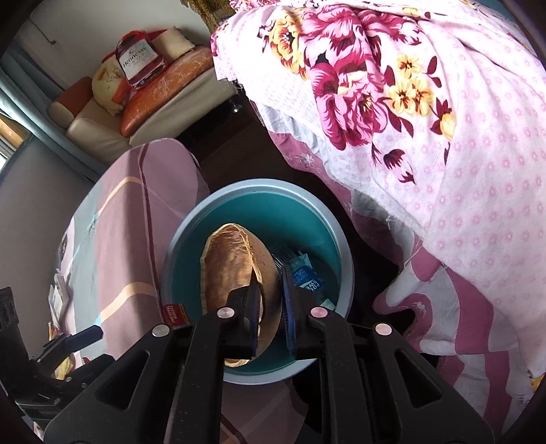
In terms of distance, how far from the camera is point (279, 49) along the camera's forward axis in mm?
209

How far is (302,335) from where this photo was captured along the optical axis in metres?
0.070

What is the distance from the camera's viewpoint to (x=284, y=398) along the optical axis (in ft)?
0.805

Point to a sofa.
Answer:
(143, 113)

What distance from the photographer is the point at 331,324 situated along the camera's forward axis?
70 millimetres

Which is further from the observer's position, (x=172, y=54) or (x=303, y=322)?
(x=172, y=54)

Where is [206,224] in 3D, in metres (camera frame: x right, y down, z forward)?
(-0.089, 0.006, 0.287)

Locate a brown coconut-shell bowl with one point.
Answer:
(232, 270)

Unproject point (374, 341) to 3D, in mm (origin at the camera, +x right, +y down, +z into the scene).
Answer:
(38, 43, 59)

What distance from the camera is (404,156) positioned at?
0.136 m

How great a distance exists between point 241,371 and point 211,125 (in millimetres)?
1302

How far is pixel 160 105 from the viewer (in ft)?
2.687

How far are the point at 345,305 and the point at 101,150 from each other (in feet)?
4.049

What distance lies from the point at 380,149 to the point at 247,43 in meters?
0.305

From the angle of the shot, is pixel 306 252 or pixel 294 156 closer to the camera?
pixel 306 252

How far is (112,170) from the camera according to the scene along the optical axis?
1.183ft

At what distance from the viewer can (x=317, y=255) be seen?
34.0cm

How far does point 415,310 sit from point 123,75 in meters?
1.726
